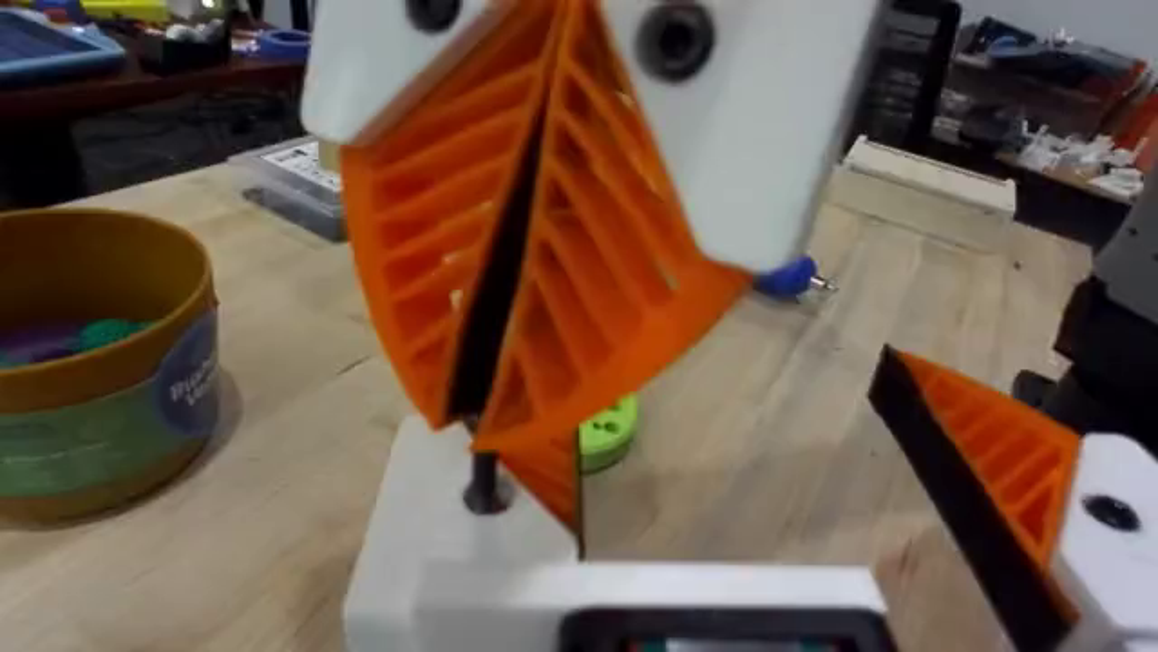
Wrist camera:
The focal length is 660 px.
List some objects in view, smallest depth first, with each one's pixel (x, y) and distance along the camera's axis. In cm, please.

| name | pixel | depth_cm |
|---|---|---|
| lime green plastic object | [100, 334] | 32.4 |
| purple ball | [38, 345] | 33.7 |
| brown round container | [69, 265] | 34.7 |
| lime green plastic object | [607, 437] | 37.3 |
| blue plastic object | [793, 279] | 55.8 |
| white rectangular box | [945, 201] | 73.8 |
| blue tray | [31, 49] | 102.3 |
| blue tape roll | [275, 44] | 130.6 |

